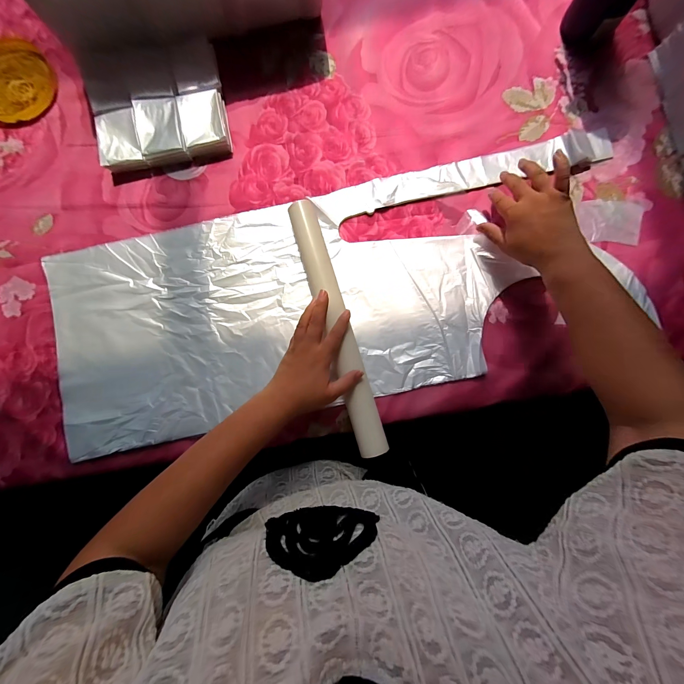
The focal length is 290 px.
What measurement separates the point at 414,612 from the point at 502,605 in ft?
0.21

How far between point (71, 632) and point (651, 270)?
702 millimetres

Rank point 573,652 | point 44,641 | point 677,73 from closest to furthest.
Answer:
point 573,652 < point 44,641 < point 677,73

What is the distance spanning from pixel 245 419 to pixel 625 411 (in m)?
0.37

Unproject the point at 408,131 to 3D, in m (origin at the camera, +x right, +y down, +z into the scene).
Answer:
(0.101, -0.323, 0.439)

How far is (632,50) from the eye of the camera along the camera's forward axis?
0.42m

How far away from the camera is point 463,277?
414mm

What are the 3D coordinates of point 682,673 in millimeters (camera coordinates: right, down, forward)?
(168, 163, 141)

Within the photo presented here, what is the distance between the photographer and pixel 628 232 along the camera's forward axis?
411 mm

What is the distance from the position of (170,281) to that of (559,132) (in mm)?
614

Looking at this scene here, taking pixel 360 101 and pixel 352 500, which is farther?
pixel 360 101

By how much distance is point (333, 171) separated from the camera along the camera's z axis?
0.44 m

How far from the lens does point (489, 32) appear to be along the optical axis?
43.7cm

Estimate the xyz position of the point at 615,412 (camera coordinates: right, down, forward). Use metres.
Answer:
(0.262, 0.068, 0.275)

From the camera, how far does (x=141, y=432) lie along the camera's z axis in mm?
407

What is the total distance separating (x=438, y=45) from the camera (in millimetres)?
444

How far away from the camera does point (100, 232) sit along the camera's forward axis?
17.37 inches

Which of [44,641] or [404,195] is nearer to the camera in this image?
[44,641]

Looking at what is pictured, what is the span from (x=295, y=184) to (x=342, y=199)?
3.01 inches

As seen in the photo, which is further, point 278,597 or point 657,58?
point 657,58

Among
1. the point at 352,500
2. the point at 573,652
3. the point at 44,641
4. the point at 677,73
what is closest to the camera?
the point at 573,652

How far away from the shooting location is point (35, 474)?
1.354 feet

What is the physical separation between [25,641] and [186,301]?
350mm
